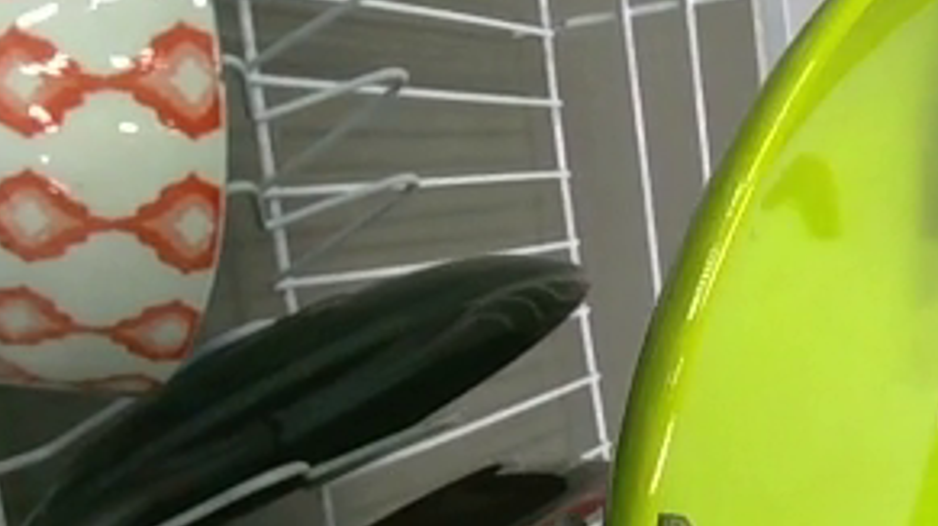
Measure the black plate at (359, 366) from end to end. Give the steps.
Physical span ≈ 13.4 cm
Edge pixels: (42, 500), (581, 275)
Apparent span = √((581 - 42)² + (500 - 275)²) = 584 px
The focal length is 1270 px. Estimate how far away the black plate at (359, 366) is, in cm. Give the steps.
Distance = focal length · physical span / apparent span = 1270 · 13.4 / 584 = 29.1 cm
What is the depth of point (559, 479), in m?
0.280
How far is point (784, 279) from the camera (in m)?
0.173
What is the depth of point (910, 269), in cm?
20.3
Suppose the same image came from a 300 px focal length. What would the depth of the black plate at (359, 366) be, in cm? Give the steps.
Distance = focal length · physical span / apparent span = 300 · 13.4 / 584 = 6.9 cm
